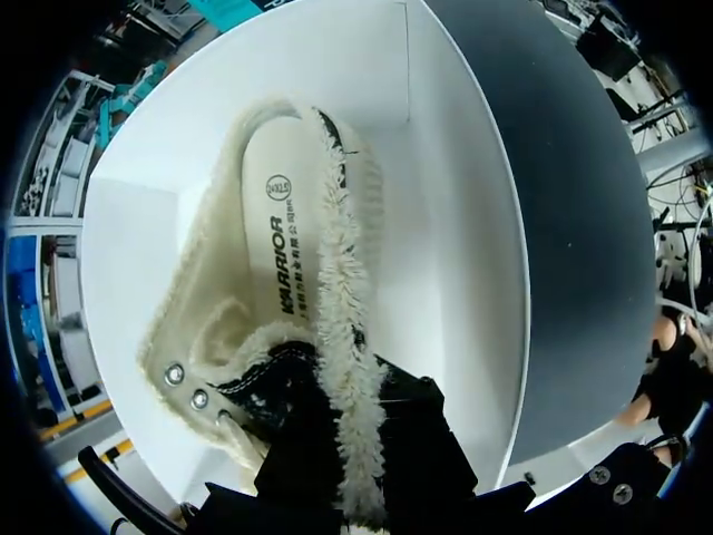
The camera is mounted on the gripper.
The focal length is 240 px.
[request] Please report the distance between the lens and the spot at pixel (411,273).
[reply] Roughly 0.18 m.
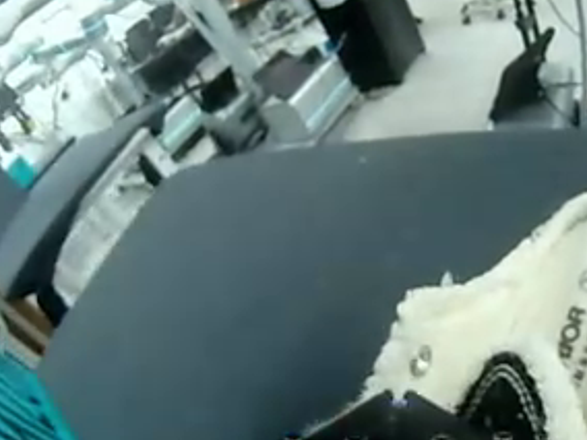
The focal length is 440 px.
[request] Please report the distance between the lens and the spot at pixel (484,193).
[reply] Roughly 0.27 m.
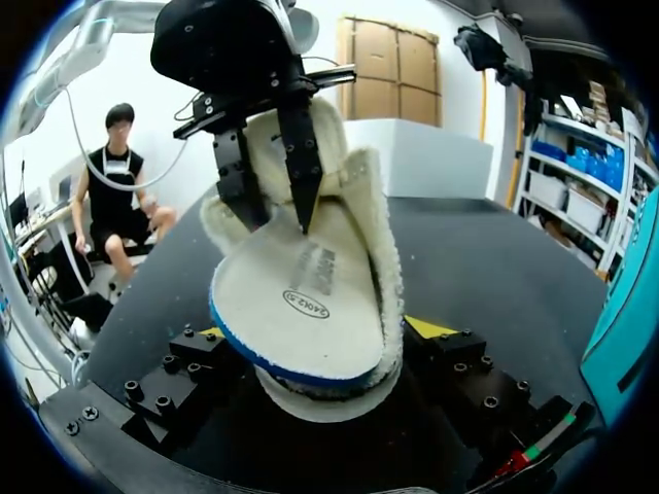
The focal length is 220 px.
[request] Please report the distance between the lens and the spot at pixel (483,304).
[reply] Roughly 0.14 m.
